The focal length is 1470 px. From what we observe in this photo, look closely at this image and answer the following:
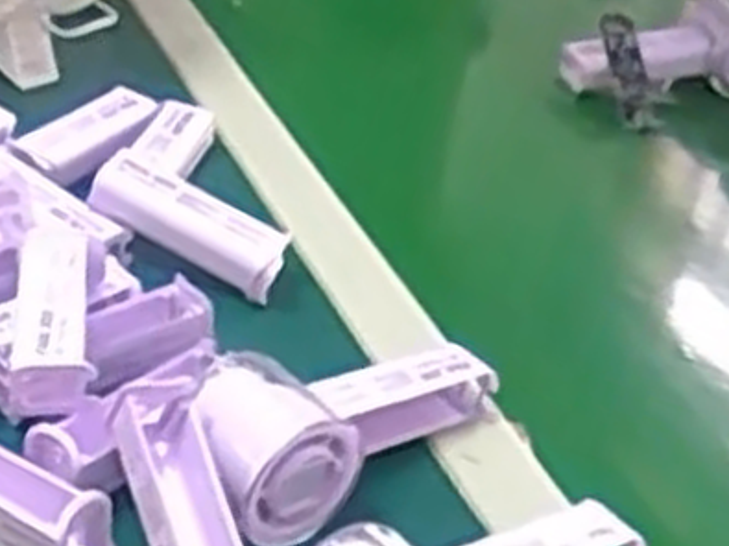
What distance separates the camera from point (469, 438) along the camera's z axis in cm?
65.9

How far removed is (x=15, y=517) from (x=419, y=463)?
0.185 metres

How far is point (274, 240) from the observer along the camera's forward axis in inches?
28.50

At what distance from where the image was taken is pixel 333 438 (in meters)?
0.583

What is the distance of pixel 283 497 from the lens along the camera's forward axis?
0.572 m

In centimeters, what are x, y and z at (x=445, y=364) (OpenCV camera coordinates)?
(3.5, 4.0, 65.6)

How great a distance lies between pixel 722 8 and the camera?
3.449ft

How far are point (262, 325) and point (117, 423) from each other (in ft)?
0.512

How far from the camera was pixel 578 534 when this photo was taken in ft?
1.922

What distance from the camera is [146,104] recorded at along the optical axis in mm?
837

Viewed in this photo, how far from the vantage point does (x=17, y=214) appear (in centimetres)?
66.7

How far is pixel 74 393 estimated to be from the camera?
23.23 inches

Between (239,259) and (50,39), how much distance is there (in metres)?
0.252

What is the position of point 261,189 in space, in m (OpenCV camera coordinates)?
(-0.060, -0.048, 0.840)

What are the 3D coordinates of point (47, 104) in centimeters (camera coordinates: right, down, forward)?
(-20.0, -10.6, 91.2)
